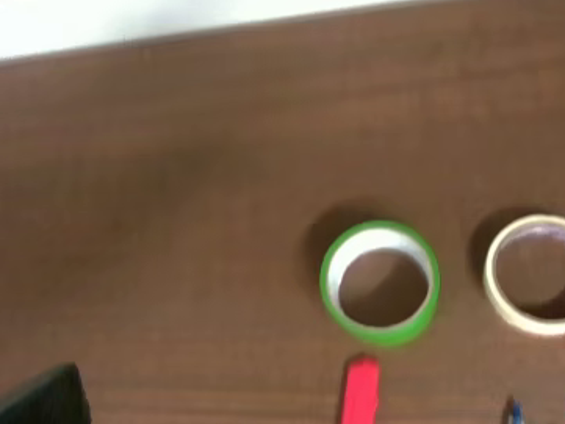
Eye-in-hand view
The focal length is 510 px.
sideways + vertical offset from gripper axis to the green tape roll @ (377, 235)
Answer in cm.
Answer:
3.3 centimeters right and 12.2 centimeters down.
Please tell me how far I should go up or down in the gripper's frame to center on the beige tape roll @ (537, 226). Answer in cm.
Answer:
11.6 centimeters down.
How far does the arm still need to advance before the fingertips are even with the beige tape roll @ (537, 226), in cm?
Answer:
29.6 centimeters.
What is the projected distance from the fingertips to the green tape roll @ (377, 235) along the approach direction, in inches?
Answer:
11.4 inches.
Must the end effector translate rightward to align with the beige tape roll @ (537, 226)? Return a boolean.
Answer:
True
